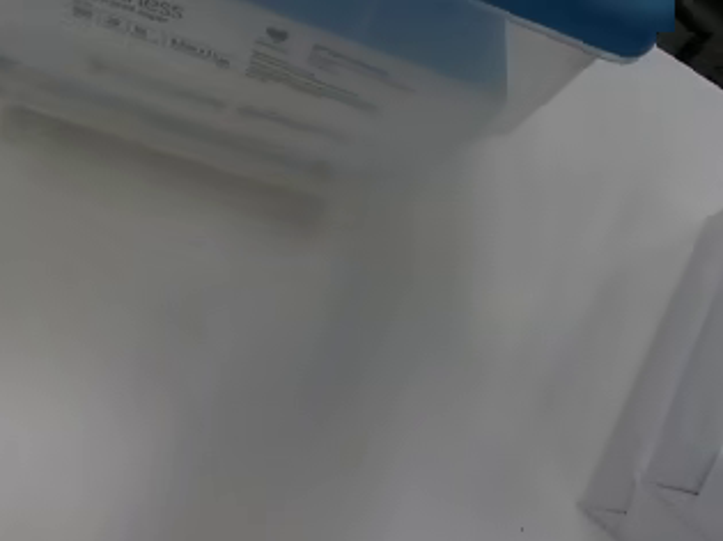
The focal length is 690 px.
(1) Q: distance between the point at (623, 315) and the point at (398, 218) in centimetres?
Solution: 17.1cm.
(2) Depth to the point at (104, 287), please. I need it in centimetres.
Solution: 35.3cm.
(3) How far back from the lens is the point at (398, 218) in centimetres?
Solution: 44.5cm.
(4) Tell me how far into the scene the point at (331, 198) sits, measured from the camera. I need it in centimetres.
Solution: 43.3cm.
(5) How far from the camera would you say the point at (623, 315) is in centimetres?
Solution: 47.9cm.
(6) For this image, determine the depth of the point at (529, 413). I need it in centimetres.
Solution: 41.2cm.
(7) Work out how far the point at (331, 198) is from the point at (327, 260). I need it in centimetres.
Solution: 4.5cm.
